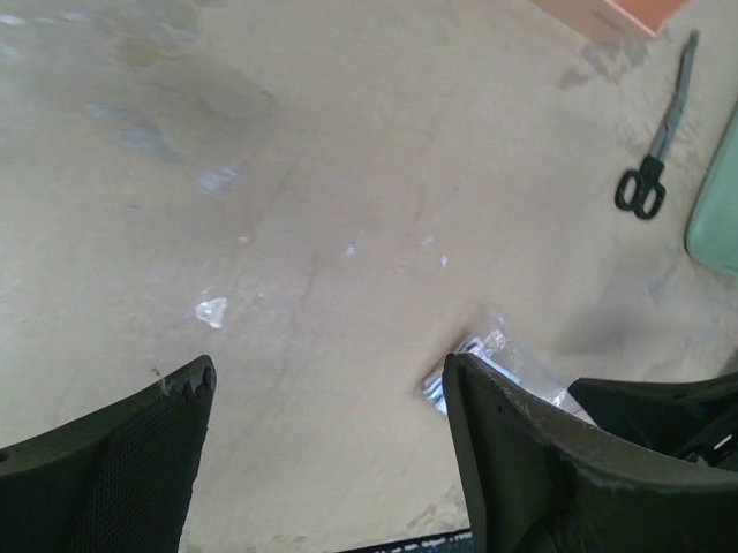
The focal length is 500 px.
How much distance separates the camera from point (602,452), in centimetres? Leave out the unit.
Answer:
7.7
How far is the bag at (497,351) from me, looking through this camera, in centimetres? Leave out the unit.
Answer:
37.4
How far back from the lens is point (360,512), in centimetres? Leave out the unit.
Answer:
36.4
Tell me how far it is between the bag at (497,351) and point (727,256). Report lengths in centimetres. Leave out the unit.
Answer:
24.6
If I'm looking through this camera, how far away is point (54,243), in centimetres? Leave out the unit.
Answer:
21.4
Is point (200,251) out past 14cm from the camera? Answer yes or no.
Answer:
yes
